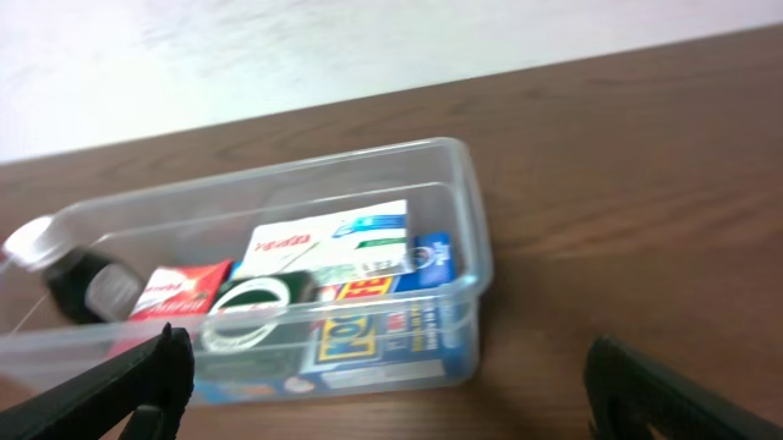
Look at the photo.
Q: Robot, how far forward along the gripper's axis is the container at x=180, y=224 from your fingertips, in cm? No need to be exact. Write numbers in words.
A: Twenty-two centimetres
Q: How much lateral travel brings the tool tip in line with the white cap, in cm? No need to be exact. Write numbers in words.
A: Twenty-three centimetres left
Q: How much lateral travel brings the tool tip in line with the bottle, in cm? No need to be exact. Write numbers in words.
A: Twenty-one centimetres left
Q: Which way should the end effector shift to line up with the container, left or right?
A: Left
